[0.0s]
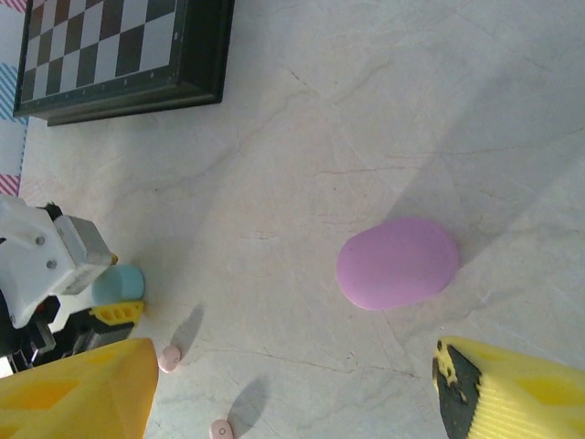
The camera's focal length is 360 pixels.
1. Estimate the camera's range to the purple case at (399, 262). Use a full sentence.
Seen from the camera, the purple case at (399, 262) lies at a depth of 171 mm.
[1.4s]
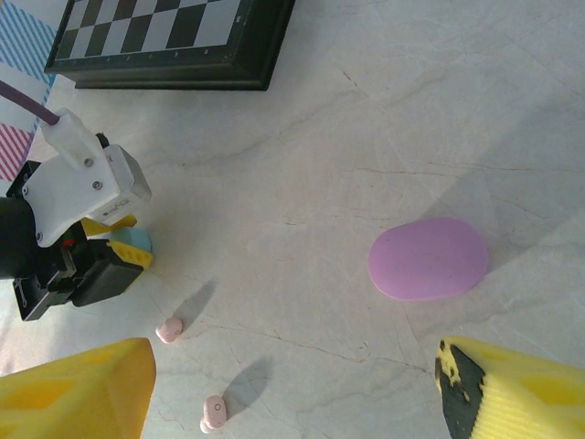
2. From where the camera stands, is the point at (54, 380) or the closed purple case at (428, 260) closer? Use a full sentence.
The point at (54, 380) and the closed purple case at (428, 260) differ in depth, and the closer of them is the point at (54, 380).
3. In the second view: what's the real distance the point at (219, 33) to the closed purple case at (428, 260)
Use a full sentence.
The 3D distance between the point at (219, 33) and the closed purple case at (428, 260) comes to 237 mm.
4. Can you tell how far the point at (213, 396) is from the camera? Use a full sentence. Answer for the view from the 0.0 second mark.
The distance between the camera and the point at (213, 396) comes out to 274 mm.
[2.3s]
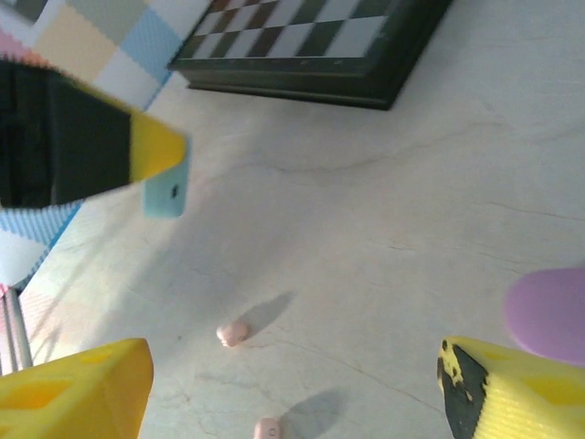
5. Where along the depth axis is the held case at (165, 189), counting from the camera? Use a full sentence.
Looking through the camera, the held case at (165, 189) is about 209 mm away.
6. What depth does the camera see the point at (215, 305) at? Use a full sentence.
The camera is separated from the point at (215, 305) by 309 mm.
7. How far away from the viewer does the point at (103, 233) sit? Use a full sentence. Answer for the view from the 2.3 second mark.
The camera is separated from the point at (103, 233) by 489 mm.
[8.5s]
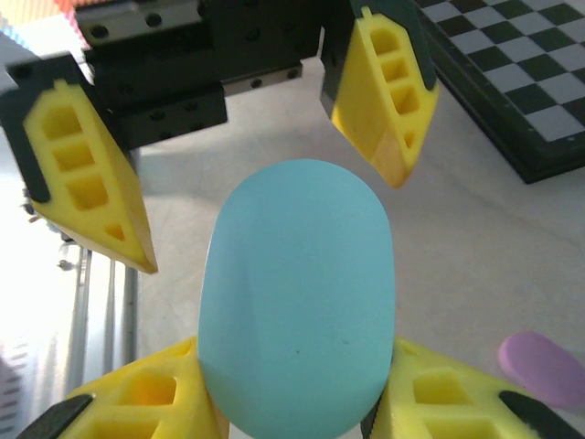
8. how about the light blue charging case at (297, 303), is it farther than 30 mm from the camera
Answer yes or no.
Yes
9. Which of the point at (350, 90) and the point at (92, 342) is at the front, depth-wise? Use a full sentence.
Depth-wise, of the point at (350, 90) and the point at (92, 342), the nearer is the point at (350, 90).
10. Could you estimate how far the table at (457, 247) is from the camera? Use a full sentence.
Looking through the camera, the table at (457, 247) is about 357 mm away.
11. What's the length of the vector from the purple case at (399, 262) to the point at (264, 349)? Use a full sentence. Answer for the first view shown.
The distance of the purple case at (399, 262) from the point at (264, 349) is about 125 mm.
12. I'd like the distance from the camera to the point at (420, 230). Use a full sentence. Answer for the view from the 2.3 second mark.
The point at (420, 230) lies at roughly 233 mm from the camera.
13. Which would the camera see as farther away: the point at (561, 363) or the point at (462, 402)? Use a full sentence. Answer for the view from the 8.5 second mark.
In terms of distance to the camera, between the point at (561, 363) and the point at (462, 402) the larger belongs to the point at (561, 363).
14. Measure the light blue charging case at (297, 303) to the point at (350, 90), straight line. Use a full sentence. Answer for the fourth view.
Between the light blue charging case at (297, 303) and the point at (350, 90), the distance is 111 mm.
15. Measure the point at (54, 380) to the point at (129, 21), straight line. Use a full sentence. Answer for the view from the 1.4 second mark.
The Euclidean distance from the point at (54, 380) to the point at (129, 21) measures 407 mm.
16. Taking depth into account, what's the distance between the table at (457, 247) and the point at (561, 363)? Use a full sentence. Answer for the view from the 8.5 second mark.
The Euclidean distance from the table at (457, 247) to the point at (561, 363) measures 125 mm.
